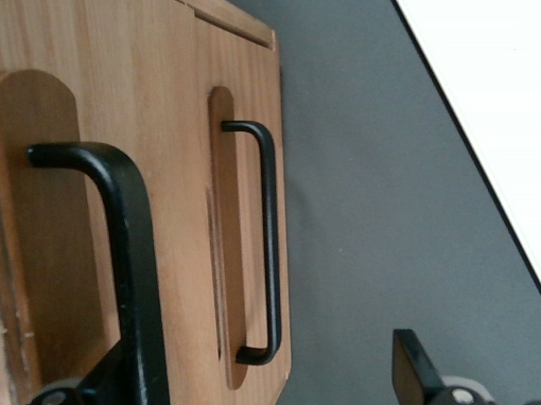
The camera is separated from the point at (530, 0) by 0.30 m.
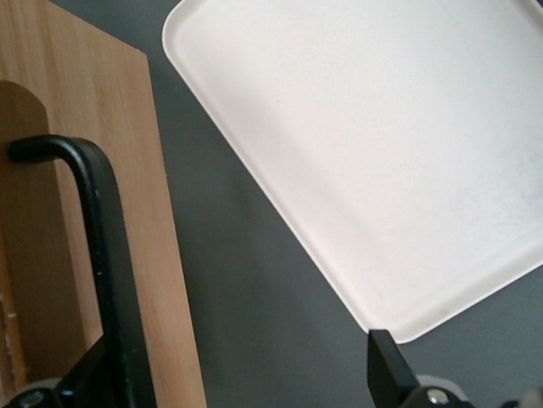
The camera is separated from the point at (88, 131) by 0.20 m.
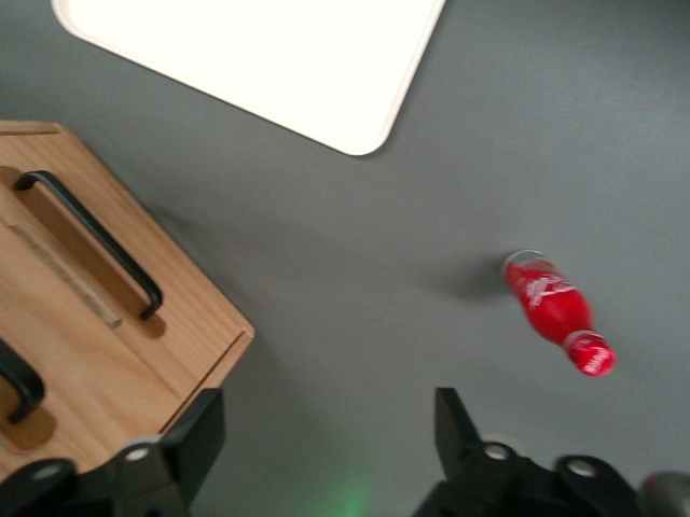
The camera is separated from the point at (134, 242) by 0.46 m.
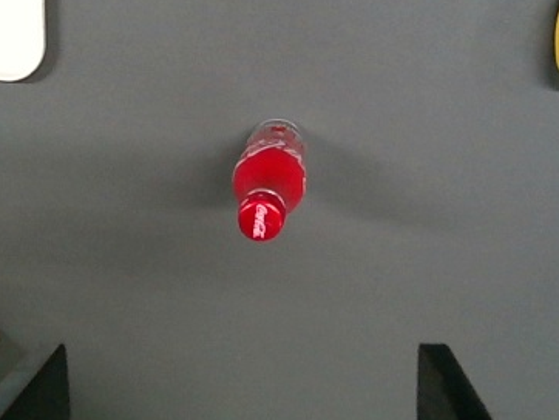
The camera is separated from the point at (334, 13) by 0.49 m.
